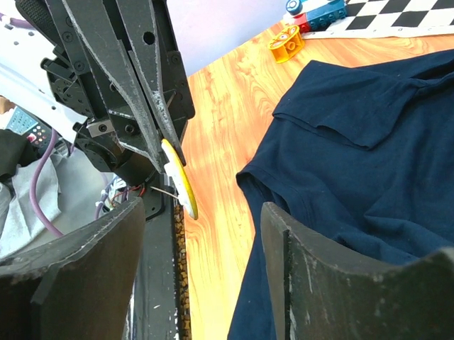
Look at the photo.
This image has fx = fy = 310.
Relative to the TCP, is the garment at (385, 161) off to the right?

yes

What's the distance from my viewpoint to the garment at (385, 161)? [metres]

Measured from the camera, the garment at (385, 161) is 0.321 m away.

